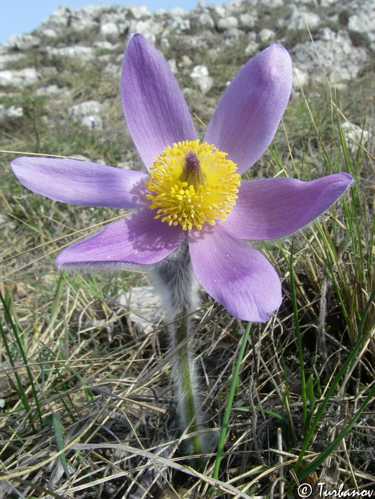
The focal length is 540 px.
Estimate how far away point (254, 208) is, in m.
0.117
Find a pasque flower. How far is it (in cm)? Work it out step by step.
Location: (192, 181)
Opposite edges: (11, 164), (336, 198)
Size in the image = sqrt((336 - 11)^2 + (198 - 164)^2) = 327 px
True size: about 7.0 cm
Distance from the camera = focal length * true size / size in the image = 540 * 7.0 / 327 = 11.6 cm
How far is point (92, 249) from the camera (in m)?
0.105
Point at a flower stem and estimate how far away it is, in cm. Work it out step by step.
Location: (181, 340)
Opposite edges: (174, 251), (194, 466)
Size in the image = sqrt((194 - 174)^2 + (466 - 251)^2) = 216 px
True size: about 4.6 cm
Distance from the camera = focal length * true size / size in the image = 540 * 4.6 / 216 = 11.5 cm
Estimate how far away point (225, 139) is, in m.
0.123
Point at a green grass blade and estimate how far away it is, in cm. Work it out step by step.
Location: (230, 405)
Opposite edges: (210, 493), (248, 322)
Size in the image = sqrt((248 - 210)^2 + (493 - 322)^2) = 175 px
True size: about 3.4 cm
Distance from the camera = focal length * true size / size in the image = 540 * 3.4 / 175 = 10.5 cm
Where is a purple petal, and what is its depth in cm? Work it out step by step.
Location: (82, 182)
Opposite edges: (13, 169), (144, 194)
Size in the image = sqrt((144 - 13)^2 + (194 - 169)^2) = 133 px
True size: about 2.9 cm
Distance from the camera = focal length * true size / size in the image = 540 * 2.9 / 133 = 11.8 cm
